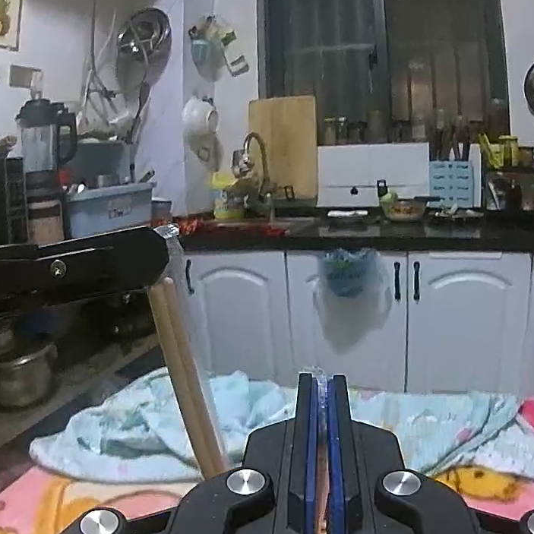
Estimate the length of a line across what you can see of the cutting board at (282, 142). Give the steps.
True span ≈ 41.9 cm
Edge pixels: (282, 97), (283, 189)
Span in the image = √((283 - 282)² + (189 - 97)²) = 92 px
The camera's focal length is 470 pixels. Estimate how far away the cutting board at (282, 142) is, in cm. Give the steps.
Depth = focal length × true span / span in the image = 470 × 41.9 / 92 = 214.1 cm
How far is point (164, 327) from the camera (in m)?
0.16
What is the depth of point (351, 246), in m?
1.51
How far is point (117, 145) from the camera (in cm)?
155.9
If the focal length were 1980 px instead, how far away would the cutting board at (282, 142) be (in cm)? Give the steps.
Depth = focal length × true span / span in the image = 1980 × 41.9 / 92 = 901.8 cm
